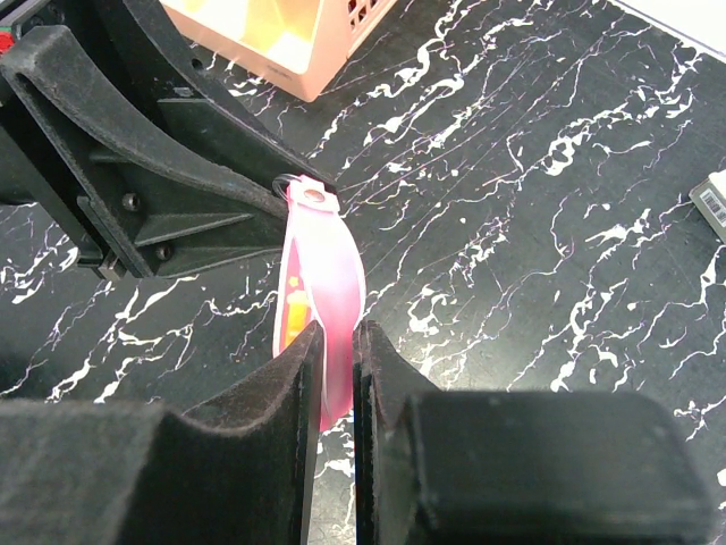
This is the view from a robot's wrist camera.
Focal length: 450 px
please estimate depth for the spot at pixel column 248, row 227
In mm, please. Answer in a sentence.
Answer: It's roughly 191 millimetres from the lens.
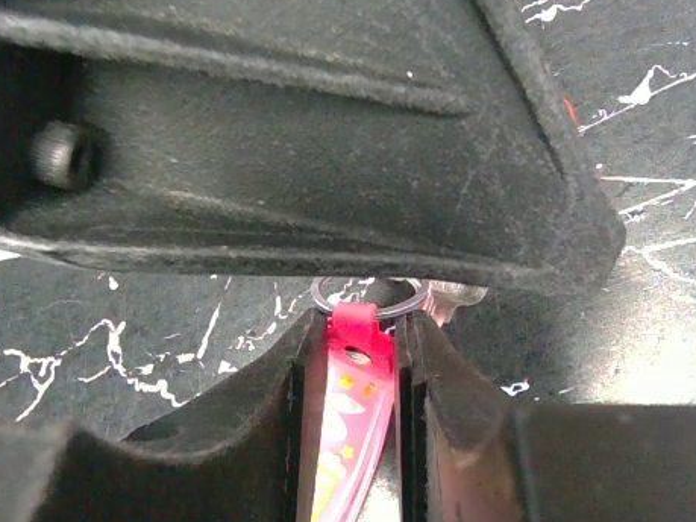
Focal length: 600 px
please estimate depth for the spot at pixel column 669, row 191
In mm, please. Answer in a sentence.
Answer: It's roughly 152 millimetres from the lens.
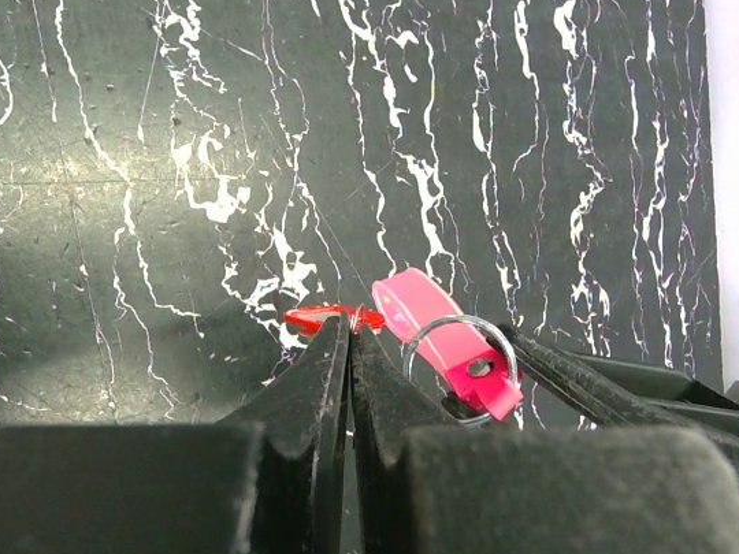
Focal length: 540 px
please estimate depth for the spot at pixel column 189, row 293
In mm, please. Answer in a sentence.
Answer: It's roughly 246 millimetres from the lens.
